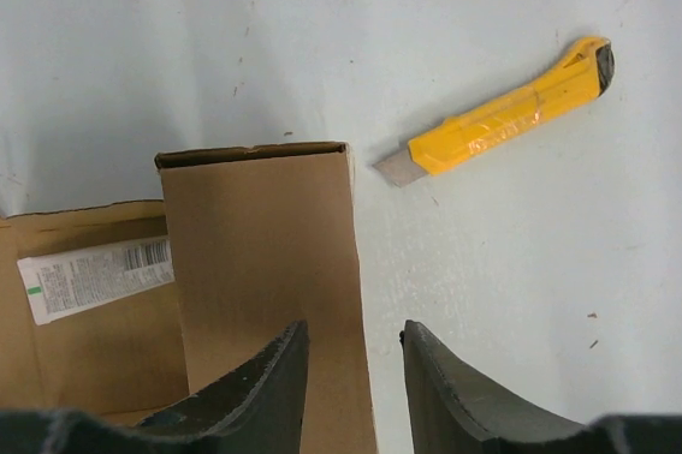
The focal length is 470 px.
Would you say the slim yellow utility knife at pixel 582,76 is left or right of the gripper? right
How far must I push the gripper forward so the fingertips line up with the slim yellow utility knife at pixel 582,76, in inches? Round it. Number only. 6
